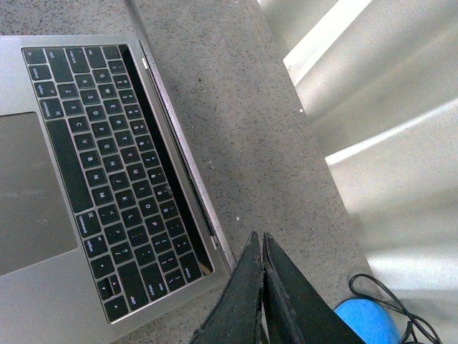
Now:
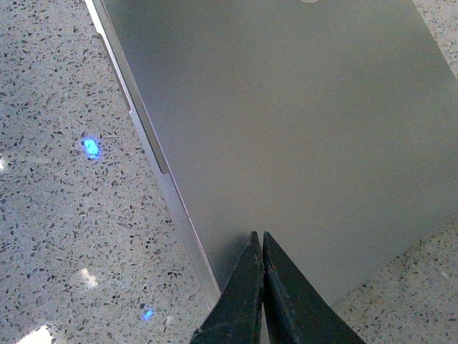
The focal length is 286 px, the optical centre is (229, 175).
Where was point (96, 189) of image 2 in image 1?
out of view
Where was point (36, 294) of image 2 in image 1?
out of view
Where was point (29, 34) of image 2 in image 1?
out of view
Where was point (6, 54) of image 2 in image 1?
out of view
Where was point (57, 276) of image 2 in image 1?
out of view
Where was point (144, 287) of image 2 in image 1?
out of view
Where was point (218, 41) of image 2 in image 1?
out of view
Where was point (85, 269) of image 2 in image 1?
out of view
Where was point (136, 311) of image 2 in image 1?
out of view
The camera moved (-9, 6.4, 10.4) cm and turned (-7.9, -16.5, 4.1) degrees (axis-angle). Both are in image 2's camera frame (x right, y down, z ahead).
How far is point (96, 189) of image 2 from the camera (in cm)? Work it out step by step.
Same point in image 1: out of view, so can't triangulate
Depth by eye: about 15.5 cm
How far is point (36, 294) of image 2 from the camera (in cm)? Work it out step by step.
Same point in image 1: out of view, so can't triangulate
Depth by eye: about 14.2 cm
